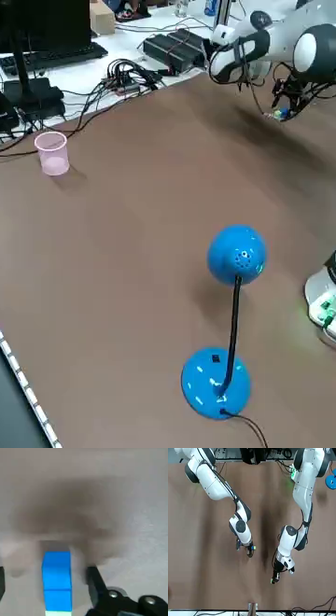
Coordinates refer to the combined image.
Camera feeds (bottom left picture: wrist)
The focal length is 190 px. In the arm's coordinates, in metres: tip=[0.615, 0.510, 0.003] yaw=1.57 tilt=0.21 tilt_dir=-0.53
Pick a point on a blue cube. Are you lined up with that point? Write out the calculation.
Blue cube: at (57, 575)
Going straight down, the gripper lands at: (47, 570)
Error right in the image ≈ 0.012 m
Error up in the image ≈ 0.020 m (measured in the arm's xy plane; from this camera angle, the point appears below the landing spot)
Image right, in the arm's axes = (cos(yaw), sin(yaw)) = (cos(1.57), sin(1.57)) = (0.001, 1.000)
Image up, in the arm's axes = (-sin(yaw), cos(yaw)) = (-1.000, 0.001)
Move = error right × image right + error up × image up = 0.012 × (0.001, 1.000) + 0.020 × (-1.000, 0.001) = (-0.020, 0.012) m
Goal = tip + move = (0.615, 0.510) + (-0.020, 0.012) = (0.595, 0.522) m
Distance to move = √((-0.020)² + 0.012²) = 0.023 m
Lined up (within 0.02 m)? 0.023 ≥ 0.02, so no
